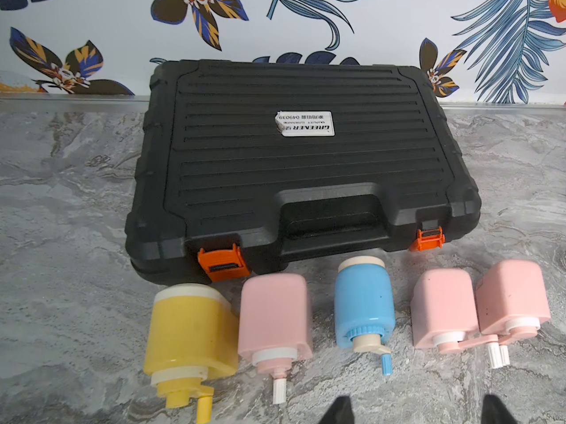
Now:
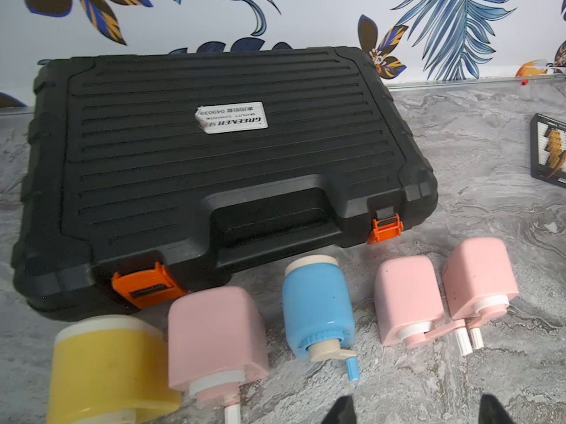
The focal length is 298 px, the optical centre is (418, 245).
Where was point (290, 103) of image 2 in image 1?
[356, 115]
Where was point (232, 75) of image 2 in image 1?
[308, 85]
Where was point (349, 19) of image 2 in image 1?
[412, 41]
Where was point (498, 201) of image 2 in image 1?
[536, 226]
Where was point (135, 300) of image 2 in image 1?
[211, 273]
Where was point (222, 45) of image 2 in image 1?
[299, 56]
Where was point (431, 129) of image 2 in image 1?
[477, 149]
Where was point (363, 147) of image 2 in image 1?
[417, 161]
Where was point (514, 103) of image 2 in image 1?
[560, 131]
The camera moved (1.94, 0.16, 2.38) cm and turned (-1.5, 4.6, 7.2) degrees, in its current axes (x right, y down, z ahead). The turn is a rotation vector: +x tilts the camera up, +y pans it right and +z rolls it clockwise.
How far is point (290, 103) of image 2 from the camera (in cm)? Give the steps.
In image 1: (356, 115)
Lens distortion: small, but non-square pixels can throw off triangulation
Depth ≈ 35.1 cm
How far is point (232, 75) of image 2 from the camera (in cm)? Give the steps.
In image 1: (308, 85)
Lens distortion: small, but non-square pixels can throw off triangulation
Depth ≈ 35.1 cm
